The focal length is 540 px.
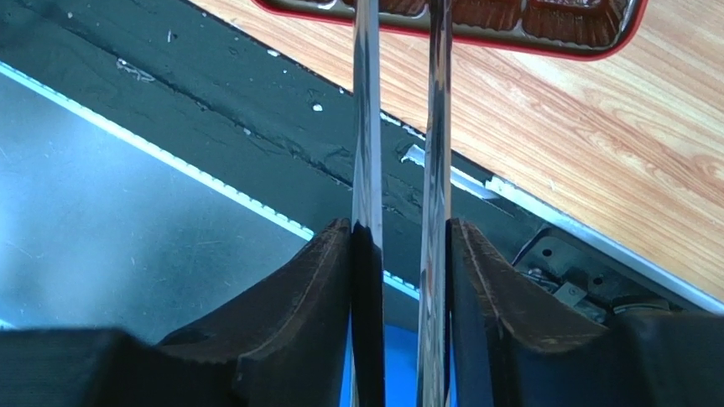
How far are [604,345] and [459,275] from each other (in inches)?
2.61

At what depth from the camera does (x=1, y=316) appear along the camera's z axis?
0.61 meters

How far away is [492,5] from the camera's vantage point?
24.0 cm

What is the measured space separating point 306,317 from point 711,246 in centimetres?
33.5

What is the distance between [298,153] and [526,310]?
30.5cm

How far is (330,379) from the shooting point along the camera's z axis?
9.7cm

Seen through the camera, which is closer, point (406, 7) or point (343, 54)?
point (406, 7)

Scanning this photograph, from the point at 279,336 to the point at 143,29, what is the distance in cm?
33.7

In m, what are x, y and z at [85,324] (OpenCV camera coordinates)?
(-0.279, 0.122, 0.577)

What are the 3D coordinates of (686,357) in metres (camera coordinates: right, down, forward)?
(0.020, 0.009, 0.032)

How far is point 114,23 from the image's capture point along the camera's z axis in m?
0.36

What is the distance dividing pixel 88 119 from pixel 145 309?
0.665 feet

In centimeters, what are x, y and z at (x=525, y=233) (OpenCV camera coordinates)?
(11.1, 2.0, 36.2)

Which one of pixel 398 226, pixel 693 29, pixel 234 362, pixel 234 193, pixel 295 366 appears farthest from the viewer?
pixel 234 193

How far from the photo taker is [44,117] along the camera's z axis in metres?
0.42

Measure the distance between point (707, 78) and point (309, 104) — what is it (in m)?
0.23

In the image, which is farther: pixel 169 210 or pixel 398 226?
pixel 169 210

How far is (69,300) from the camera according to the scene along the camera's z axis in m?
0.56

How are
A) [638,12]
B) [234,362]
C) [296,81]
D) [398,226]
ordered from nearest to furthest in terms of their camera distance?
[234,362] < [638,12] < [296,81] < [398,226]

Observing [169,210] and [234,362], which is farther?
[169,210]

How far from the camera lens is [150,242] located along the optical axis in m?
0.47

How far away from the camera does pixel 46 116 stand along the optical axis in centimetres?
42.3

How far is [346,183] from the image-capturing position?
37.8 centimetres
